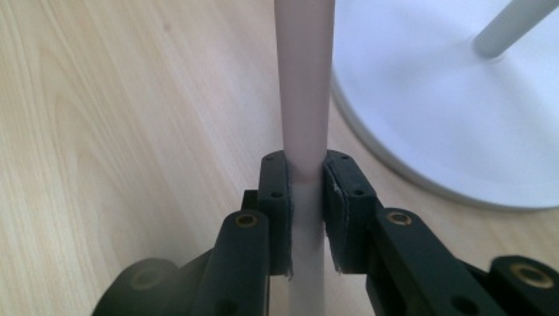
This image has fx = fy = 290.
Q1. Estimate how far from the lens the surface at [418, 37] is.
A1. 0.184 metres

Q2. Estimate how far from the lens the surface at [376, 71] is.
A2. 0.176 metres

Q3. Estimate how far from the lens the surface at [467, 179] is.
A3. 0.155 metres

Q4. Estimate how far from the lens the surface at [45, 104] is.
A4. 0.178 metres

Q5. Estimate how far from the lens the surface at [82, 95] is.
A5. 0.180 metres

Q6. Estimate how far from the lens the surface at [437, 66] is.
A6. 0.178 metres

